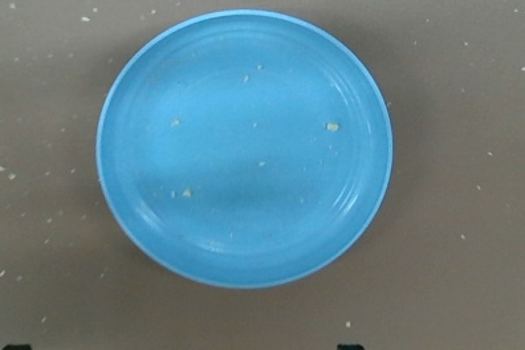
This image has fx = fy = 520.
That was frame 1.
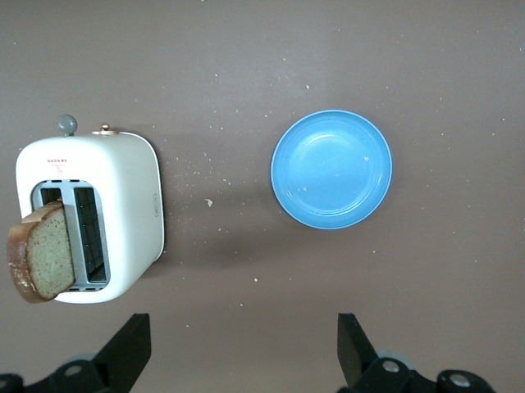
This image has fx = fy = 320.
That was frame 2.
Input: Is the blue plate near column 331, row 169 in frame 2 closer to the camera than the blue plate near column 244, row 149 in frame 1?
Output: No.
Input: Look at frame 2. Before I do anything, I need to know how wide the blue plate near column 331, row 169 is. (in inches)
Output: 7.9 inches.
